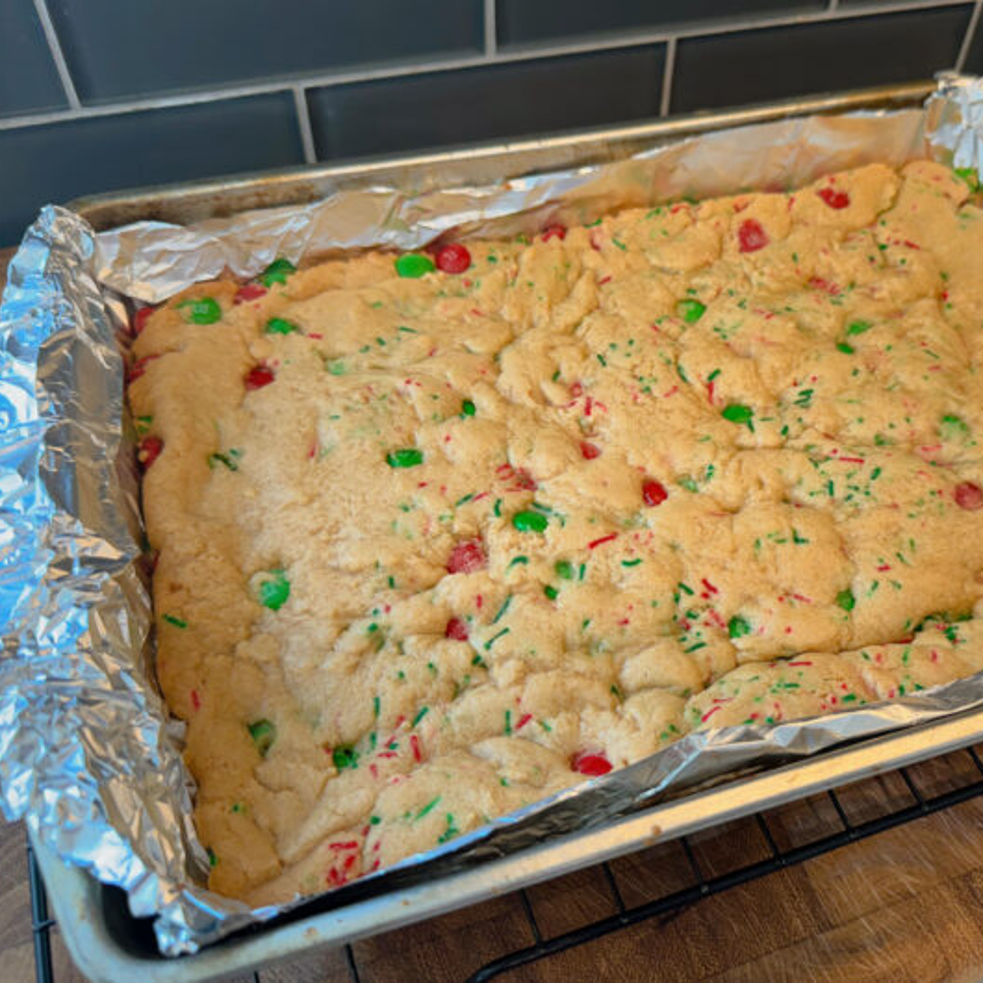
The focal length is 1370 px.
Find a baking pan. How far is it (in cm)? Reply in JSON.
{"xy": [648, 826], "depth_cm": 37.9}
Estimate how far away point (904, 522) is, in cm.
48.7
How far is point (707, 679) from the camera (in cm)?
44.7
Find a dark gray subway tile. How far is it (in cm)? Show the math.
Position in the image: (485, 101)
Edge pixels: (314, 127), (659, 78)
Span in the image = sqrt((659 - 314)**2 + (127 - 78)**2) = 348 px
Physical span ~ 15.2 cm
Depth = focal length * physical span / span in the image = 1370 * 15.2 / 348 = 59.8 cm
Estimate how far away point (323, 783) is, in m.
0.416
